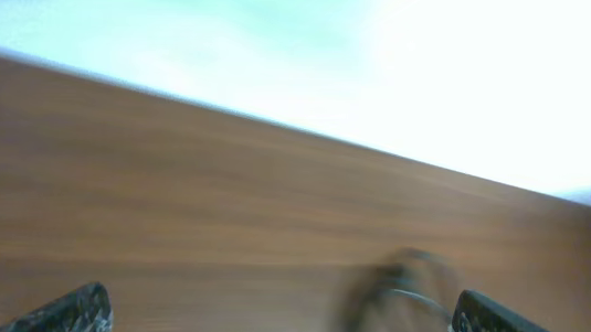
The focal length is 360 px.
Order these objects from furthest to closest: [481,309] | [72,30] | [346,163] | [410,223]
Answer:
1. [410,223]
2. [346,163]
3. [72,30]
4. [481,309]

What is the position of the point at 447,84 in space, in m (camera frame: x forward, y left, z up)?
(0.331, -0.139, 0.074)

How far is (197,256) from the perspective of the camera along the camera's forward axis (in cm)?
29.3

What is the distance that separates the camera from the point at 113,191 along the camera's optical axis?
0.892 ft

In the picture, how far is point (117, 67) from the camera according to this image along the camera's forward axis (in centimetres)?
29.0

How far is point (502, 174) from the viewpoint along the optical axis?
0.584 metres

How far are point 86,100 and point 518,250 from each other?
0.636m

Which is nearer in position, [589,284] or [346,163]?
[346,163]

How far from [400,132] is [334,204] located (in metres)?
0.120

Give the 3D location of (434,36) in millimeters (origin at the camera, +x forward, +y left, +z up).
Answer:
(267, -102, 94)

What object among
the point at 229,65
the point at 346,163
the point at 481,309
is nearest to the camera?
the point at 481,309

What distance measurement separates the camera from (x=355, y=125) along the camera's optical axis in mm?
404

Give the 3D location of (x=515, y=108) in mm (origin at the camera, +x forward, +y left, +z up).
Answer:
(377, -229, 60)

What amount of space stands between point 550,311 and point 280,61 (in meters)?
0.613

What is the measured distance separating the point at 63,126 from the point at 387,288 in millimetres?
350

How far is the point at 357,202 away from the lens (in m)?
0.411

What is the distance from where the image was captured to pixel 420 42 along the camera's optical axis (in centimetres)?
27.3

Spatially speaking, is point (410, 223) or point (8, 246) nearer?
point (8, 246)

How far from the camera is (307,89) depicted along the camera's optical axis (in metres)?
0.335

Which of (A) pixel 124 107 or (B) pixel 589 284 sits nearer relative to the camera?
(A) pixel 124 107

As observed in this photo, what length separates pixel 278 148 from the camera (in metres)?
0.371

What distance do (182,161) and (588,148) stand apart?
528 millimetres

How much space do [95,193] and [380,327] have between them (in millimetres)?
307
